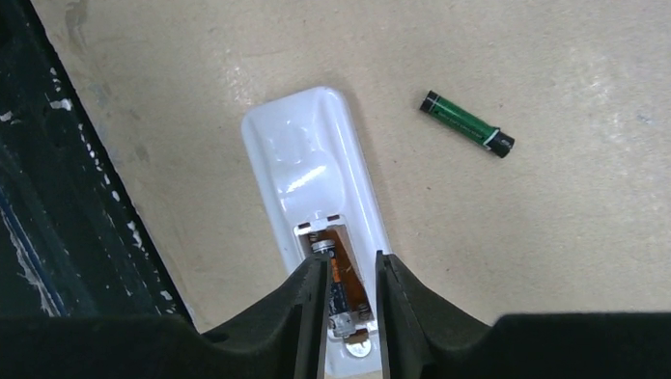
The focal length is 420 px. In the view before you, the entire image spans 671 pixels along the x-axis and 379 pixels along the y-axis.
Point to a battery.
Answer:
[337, 296]

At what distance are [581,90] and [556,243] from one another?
69mm

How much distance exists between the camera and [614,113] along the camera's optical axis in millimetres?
172

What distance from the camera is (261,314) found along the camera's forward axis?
3.45 inches

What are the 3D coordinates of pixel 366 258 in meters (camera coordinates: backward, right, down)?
(-0.183, 0.014, 0.030)

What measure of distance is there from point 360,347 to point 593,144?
13.7 centimetres

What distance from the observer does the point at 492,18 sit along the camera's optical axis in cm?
17.5

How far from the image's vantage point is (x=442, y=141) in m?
0.187

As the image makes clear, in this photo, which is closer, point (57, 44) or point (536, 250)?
point (536, 250)

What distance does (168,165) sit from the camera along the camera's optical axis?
0.704 feet

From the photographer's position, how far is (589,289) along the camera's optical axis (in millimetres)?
186

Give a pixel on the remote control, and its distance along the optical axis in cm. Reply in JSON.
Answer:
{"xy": [313, 160], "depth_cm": 17.8}

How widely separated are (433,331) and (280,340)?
27mm

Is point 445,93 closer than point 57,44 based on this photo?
Yes

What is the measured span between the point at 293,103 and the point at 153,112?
0.079 metres

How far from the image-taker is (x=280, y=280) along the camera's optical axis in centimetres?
21.4

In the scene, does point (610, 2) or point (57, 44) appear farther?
point (57, 44)

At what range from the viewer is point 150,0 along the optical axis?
0.661ft

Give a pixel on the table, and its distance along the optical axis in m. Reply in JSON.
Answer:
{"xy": [570, 40], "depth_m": 0.170}

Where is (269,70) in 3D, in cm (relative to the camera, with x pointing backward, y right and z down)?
(-19.6, -3.0, -5.5)
